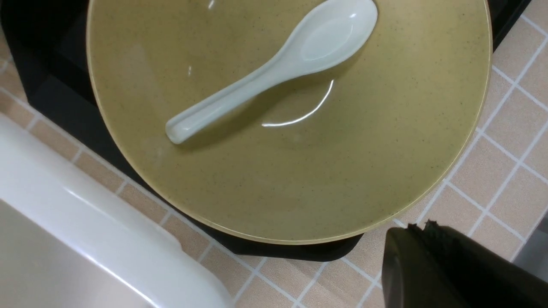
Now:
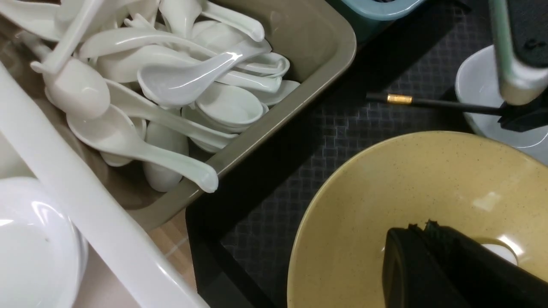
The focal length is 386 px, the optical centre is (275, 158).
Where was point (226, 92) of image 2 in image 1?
out of view
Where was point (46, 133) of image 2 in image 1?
out of view
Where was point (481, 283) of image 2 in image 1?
on the gripper
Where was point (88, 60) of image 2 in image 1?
out of view
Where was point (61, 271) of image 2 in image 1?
out of view
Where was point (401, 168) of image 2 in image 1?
out of view
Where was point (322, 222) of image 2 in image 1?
out of view
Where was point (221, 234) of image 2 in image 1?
[52, 43]
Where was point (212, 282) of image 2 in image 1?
[37, 89]
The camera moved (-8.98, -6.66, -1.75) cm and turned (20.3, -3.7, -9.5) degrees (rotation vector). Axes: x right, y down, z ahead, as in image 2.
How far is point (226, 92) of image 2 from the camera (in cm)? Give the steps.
In image 1: out of view, so can't triangulate
Depth by eye ≈ 32.6 cm
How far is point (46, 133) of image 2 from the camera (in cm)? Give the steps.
In image 1: out of view, so can't triangulate
Depth by eye ≈ 20.6 cm
